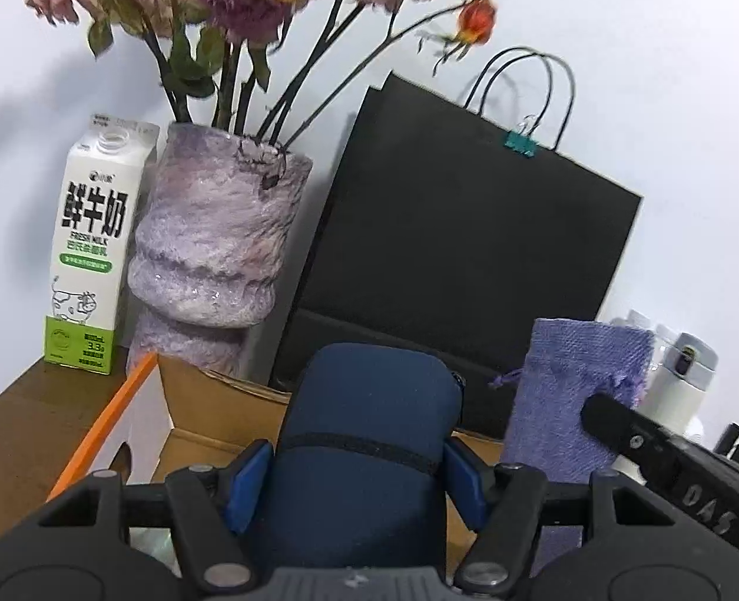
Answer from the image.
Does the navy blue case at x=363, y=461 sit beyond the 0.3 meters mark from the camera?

no

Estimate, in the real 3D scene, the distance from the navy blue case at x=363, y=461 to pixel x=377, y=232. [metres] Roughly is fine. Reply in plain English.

Measured point to point, the navy blue case at x=363, y=461 and pixel x=377, y=232 are 0.24 meters apart.

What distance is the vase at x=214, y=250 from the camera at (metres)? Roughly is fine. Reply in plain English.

The z-distance from the camera to the vase at x=214, y=250 is 0.31 meters.

